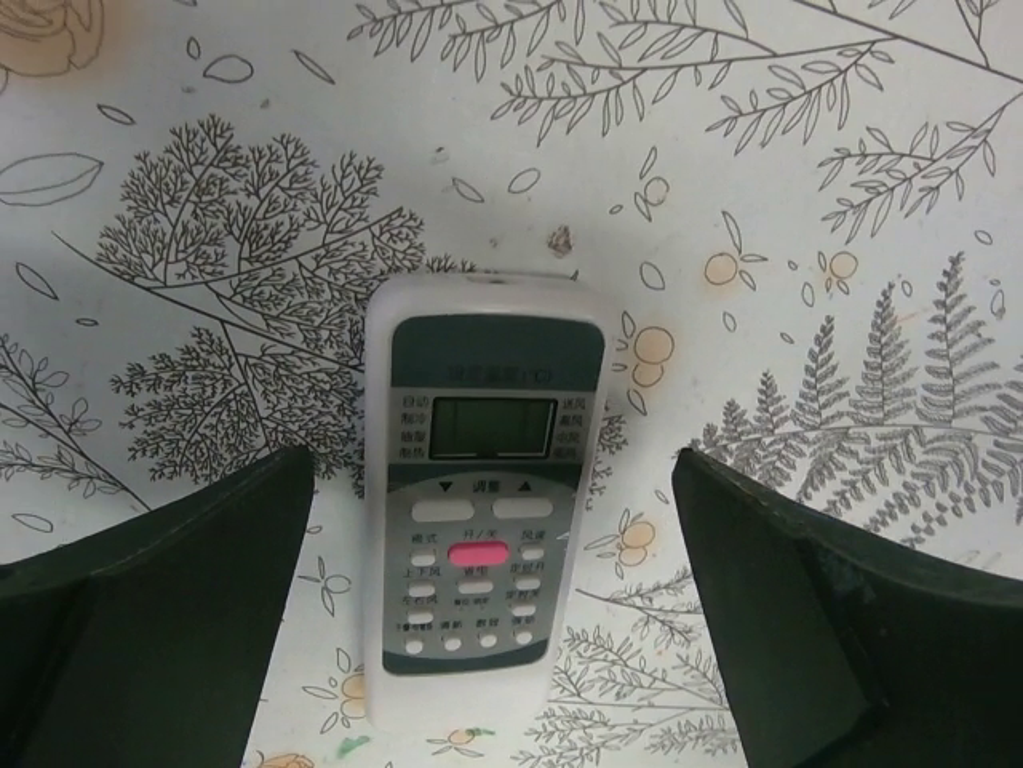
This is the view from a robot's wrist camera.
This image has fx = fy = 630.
Operator: Distance from the remote control at pixel (485,364) to the pink button at pixel (470,552), in metres? A rough figure will do. Tell me briefly.
Robot: About 0.05 m apart.
Operator: Can I get the width of the remote control, in metres? A rough figure will do. Tell me briefly.
Robot: Somewhere near 0.05 m.
